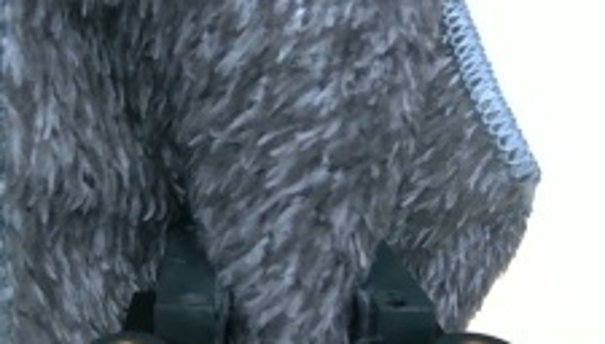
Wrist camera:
**If I'm looking through this camera, how far away is the spot at pixel 307,119?
A. 112 millimeters B. 71 millimeters C. 176 millimeters**
B. 71 millimeters

**Less than 60 millimeters between the lens and the spot at pixel 79,173?
A. No B. Yes**
A. No

**Which object has the greater depth, the spot at pixel 98,245 or the spot at pixel 544,116?
A. the spot at pixel 98,245 B. the spot at pixel 544,116**
B. the spot at pixel 544,116

**Does the spot at pixel 229,173 fall at a range of less than 140 millimeters from the camera?
A. No B. Yes**
B. Yes

**Guess how far the spot at pixel 404,302 is from the lens.
A. 155 millimeters B. 75 millimeters**
B. 75 millimeters

